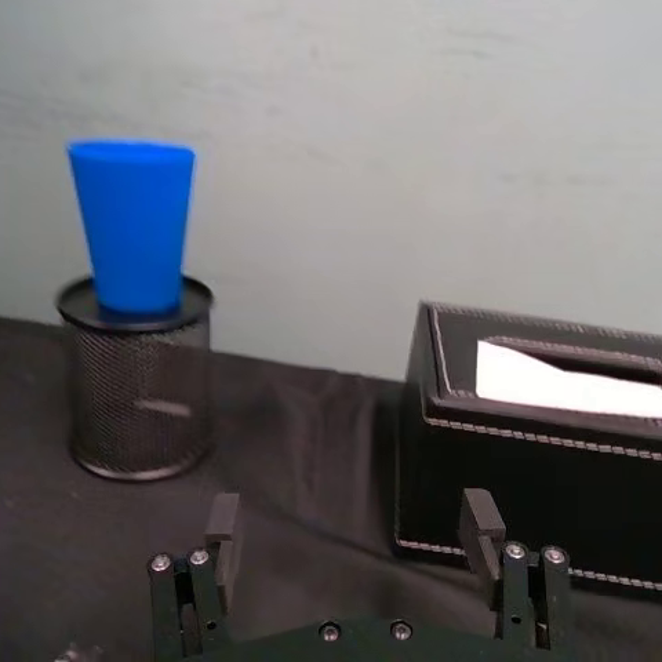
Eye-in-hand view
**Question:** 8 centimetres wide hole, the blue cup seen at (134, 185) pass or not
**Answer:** Yes.

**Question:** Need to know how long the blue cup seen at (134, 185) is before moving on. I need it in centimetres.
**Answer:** Around 9.4 centimetres.

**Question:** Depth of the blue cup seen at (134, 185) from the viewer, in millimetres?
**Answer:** Around 252 millimetres.

